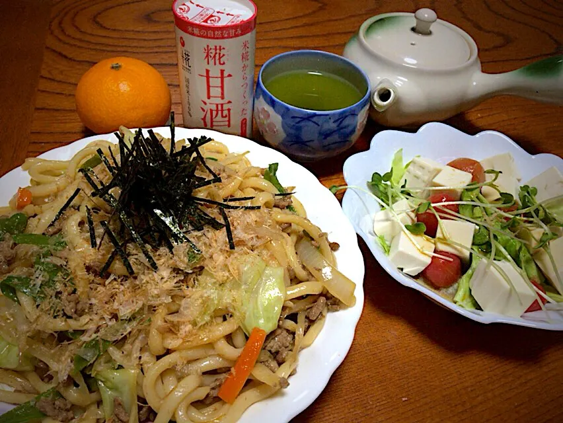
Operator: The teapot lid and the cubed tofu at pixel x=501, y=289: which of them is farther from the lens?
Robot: the teapot lid
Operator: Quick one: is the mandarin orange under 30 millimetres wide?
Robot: no
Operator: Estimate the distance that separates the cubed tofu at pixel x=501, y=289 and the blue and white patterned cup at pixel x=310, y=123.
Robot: roughly 169 millimetres
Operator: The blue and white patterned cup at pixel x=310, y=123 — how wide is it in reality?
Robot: roughly 82 millimetres
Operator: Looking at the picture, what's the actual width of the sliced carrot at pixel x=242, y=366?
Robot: roughly 10 millimetres
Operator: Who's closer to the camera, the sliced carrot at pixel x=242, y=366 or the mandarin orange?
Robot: the sliced carrot
